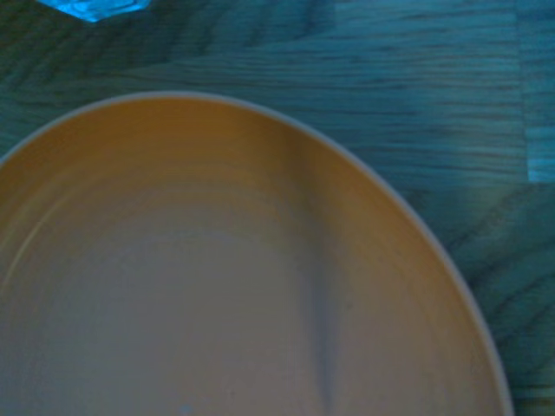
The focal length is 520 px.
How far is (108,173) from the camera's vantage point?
171 millimetres

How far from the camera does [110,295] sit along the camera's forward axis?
178 mm

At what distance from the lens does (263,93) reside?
0.552 ft

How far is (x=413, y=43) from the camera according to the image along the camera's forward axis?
153 millimetres

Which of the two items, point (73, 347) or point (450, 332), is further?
point (73, 347)

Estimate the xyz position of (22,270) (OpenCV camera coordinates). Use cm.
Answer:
(-9.0, 2.1, 18.0)

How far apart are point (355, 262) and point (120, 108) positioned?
83mm

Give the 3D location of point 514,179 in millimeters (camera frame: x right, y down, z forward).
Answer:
(63, -9, 143)

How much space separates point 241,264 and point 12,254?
0.264ft

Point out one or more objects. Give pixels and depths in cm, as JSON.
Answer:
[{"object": "plate", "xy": [217, 277], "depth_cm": 16.6}]

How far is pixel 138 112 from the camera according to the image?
0.517ft

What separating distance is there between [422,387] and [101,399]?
4.24 inches

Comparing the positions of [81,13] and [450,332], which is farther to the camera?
[81,13]

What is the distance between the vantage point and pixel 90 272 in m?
0.18

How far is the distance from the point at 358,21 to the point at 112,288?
11.8 centimetres

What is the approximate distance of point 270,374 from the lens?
15.8cm

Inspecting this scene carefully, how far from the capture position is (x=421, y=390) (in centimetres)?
13.5
